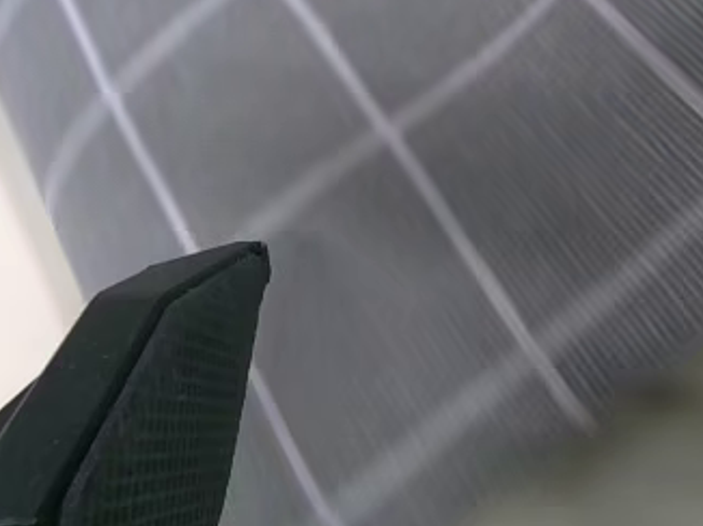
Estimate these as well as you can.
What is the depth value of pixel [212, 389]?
Approximately 8.8 centimeters
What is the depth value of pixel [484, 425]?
Approximately 9.6 centimeters
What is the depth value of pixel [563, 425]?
Approximately 9.3 centimeters
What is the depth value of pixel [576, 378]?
Approximately 9.3 centimeters
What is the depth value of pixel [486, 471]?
Approximately 9.5 centimeters
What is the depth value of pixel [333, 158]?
Approximately 11.5 centimeters
